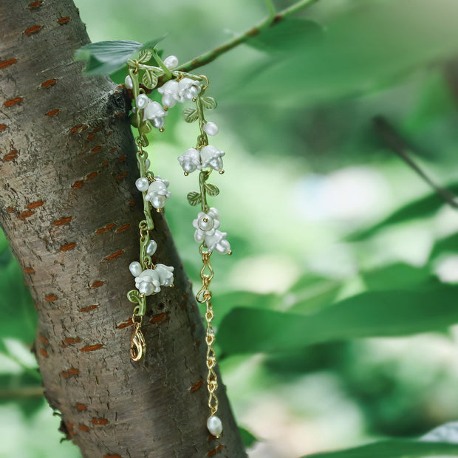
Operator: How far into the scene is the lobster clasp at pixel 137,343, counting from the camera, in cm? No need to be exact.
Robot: about 25 cm
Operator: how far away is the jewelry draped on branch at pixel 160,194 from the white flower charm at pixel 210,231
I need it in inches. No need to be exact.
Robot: about 1 in
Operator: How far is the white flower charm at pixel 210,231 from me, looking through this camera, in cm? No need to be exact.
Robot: about 26 cm
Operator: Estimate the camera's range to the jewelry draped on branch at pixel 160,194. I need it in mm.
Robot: about 241 mm
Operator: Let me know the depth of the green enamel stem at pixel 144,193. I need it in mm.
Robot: about 245 mm
